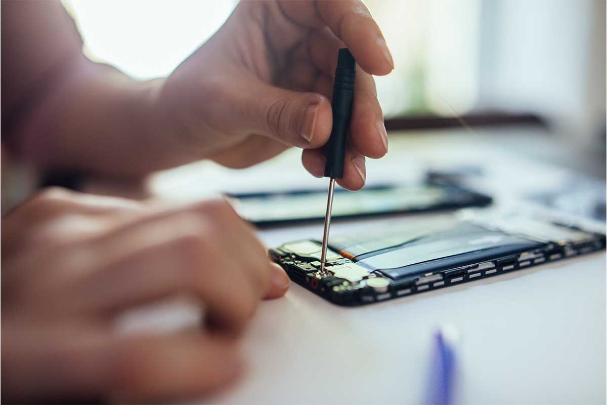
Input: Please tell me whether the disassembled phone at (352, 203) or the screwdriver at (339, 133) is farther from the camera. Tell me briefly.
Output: The disassembled phone is the more distant one.
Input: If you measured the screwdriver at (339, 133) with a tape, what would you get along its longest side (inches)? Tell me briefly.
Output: That's around 3.1 in.
